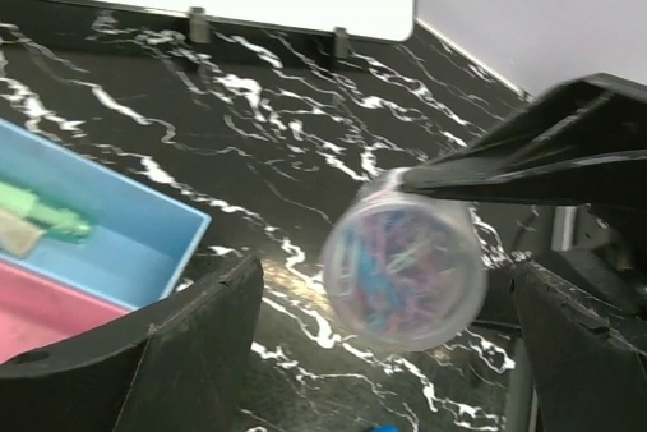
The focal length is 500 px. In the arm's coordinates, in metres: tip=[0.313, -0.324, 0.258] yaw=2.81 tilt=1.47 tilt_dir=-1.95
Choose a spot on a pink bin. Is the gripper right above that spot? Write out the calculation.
Pink bin: pixel (31, 312)
Where the gripper would land: (336, 318)
Gap right in the picture: about -0.127 m
Gap up in the picture: about 0.045 m
Picture right, in the arm's axes = (cos(yaw), sin(yaw)) = (cos(2.81), sin(2.81)) = (-0.946, 0.326)
Picture up, in the arm's axes = (-sin(yaw), cos(yaw)) = (-0.326, -0.946)
Move = gap right * picture right + gap up * picture up = -0.127 * (-0.946, 0.326) + 0.045 * (-0.326, -0.946) = (0.105, -0.084) m
Goal = tip + move = (0.313, -0.324) + (0.105, -0.084) = (0.418, -0.408) m
Distance to move = sqrt(0.105^2 + (-0.084)^2) = 0.134 m
Lined up (within 0.02 m)? 0.134 >= 0.02, so no
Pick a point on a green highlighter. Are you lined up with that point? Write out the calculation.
Green highlighter: pixel (63, 223)
Where the gripper would land: (336, 318)
Gap right in the picture: about -0.129 m
Gap up in the picture: about 0.105 m
Picture right, in the arm's axes = (cos(yaw), sin(yaw)) = (cos(2.81), sin(2.81)) = (-0.946, 0.326)
Picture up, in the arm's axes = (-sin(yaw), cos(yaw)) = (-0.326, -0.946)
Move = gap right * picture right + gap up * picture up = -0.129 * (-0.946, 0.326) + 0.105 * (-0.326, -0.946) = (0.088, -0.141) m
Goal = tip + move = (0.313, -0.324) + (0.088, -0.141) = (0.401, -0.465) m
Distance to move = sqrt(0.088^2 + (-0.141)^2) = 0.166 m
Lined up (within 0.02 m)? 0.166 >= 0.02, so no
